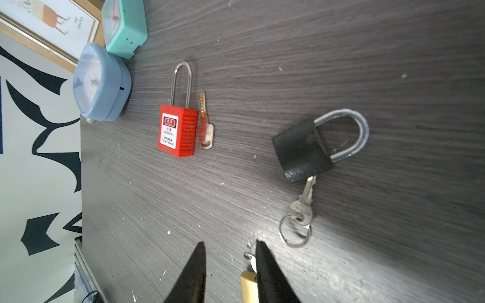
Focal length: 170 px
Is the red padlock located at column 177, row 118's center x pixel coordinate less than the black padlock located at column 305, row 159's?
Answer: yes
If you tore the picture into two strips with a vertical tear separating the key located at column 206, row 128 from the black padlock located at column 305, row 159, which strip would the key located at column 206, row 128 be on, the left or right strip?
Answer: left
